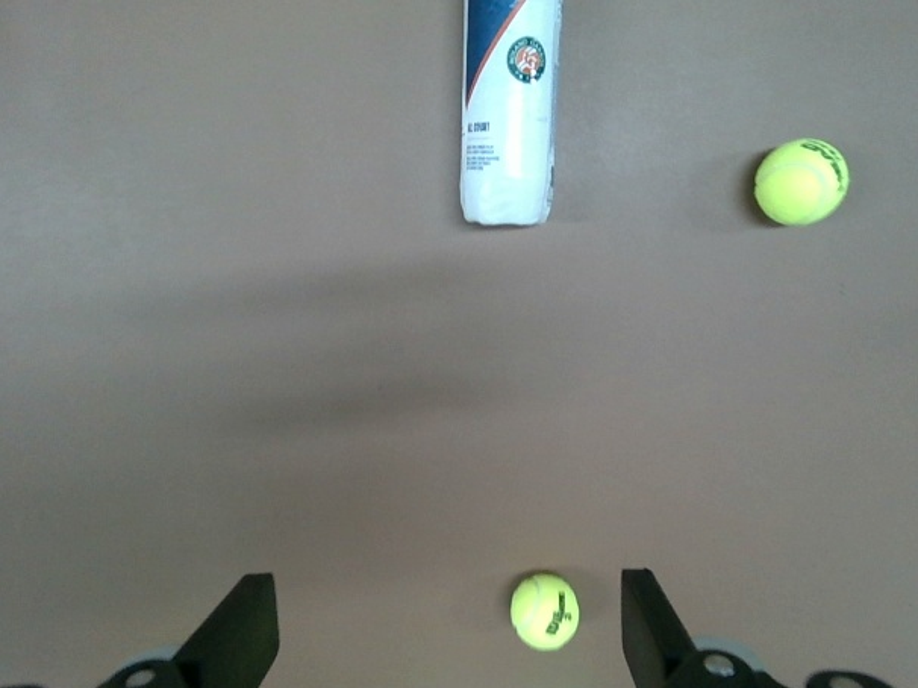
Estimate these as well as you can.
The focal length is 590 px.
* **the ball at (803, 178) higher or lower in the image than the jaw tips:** higher
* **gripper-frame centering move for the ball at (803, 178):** 25 cm right / 17 cm up
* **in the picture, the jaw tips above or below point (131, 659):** above
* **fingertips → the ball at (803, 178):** 43 cm
